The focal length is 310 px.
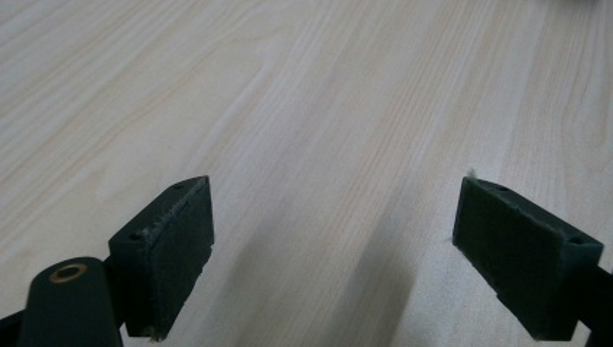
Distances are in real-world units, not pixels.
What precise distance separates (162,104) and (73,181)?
0.050m

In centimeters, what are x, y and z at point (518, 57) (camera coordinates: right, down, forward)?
(11.5, -6.3, 16.9)

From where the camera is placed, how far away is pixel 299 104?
0.493 feet

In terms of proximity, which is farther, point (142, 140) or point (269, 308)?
point (142, 140)

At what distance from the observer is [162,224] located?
2.69 inches

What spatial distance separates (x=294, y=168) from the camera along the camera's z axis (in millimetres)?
136

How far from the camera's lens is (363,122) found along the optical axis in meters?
0.147

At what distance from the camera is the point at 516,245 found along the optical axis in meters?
0.073

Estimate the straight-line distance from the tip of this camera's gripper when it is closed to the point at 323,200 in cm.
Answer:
1.8

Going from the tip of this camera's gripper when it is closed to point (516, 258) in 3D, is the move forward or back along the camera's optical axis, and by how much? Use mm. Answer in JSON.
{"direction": "back", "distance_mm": 41}

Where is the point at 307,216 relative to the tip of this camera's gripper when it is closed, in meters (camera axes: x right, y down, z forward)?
(-0.009, 0.010, 0.014)

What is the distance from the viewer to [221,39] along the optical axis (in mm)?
167

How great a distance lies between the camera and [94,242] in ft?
0.396

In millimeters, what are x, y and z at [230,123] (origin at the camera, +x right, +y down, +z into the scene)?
(-35, -23, 145)

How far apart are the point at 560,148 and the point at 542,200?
3.1 centimetres

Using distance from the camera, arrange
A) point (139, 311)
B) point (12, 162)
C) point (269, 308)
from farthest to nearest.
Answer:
point (12, 162)
point (269, 308)
point (139, 311)

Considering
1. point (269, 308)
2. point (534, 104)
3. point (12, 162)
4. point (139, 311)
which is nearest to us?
point (139, 311)

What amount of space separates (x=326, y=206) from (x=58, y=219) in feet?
0.351

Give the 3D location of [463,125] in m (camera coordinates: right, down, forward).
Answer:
(0.074, -0.023, 0.148)

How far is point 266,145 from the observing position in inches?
5.53

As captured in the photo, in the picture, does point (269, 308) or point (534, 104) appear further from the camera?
point (534, 104)

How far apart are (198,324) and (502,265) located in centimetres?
9.7

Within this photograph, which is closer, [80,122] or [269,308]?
[269,308]

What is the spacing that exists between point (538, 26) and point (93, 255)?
251 millimetres

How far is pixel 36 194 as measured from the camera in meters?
0.128

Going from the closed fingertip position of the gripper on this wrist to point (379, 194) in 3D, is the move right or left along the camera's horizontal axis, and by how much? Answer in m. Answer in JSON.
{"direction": "right", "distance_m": 0.021}

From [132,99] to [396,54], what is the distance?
0.445 feet
